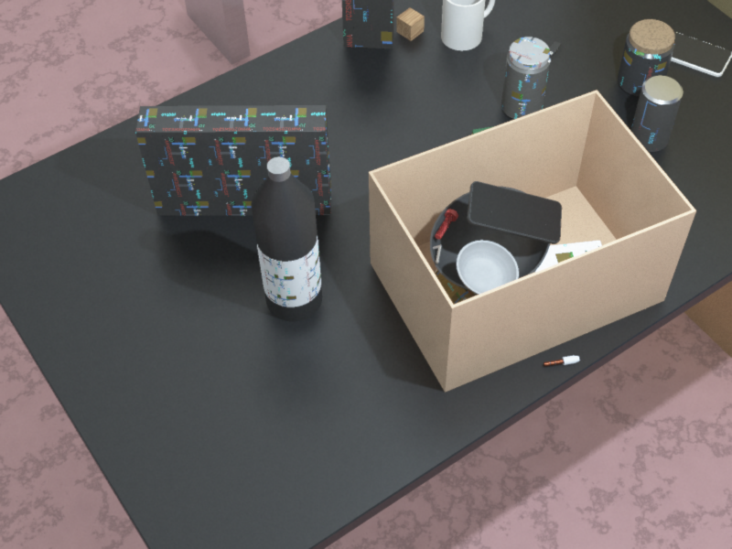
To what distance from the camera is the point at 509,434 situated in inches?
99.00

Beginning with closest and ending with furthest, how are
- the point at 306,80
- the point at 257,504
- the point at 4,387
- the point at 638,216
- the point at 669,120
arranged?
the point at 257,504, the point at 638,216, the point at 669,120, the point at 306,80, the point at 4,387

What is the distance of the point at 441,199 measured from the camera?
5.612 ft

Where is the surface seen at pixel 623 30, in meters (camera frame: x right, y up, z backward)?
(0.481, 0.455, -2.071)

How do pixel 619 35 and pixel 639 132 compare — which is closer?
pixel 639 132

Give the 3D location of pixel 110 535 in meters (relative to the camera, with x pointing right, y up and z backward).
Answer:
(-0.550, -0.562, -2.387)

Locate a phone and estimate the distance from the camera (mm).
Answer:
[700, 55], 2018 mm

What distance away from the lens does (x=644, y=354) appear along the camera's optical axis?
2.63 meters

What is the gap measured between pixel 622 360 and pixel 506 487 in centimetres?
44.0

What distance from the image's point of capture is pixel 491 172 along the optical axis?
1.71m

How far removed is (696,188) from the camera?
1846mm

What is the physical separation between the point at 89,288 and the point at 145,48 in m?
1.69

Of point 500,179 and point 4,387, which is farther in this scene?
point 4,387

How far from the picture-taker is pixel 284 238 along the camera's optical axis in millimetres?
1533

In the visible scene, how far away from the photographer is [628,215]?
1716 millimetres

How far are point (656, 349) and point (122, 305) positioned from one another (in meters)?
1.42

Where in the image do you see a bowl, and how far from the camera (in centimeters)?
(486, 266), 158.9 centimeters

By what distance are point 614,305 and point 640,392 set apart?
3.234 feet

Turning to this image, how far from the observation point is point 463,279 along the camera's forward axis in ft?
5.06
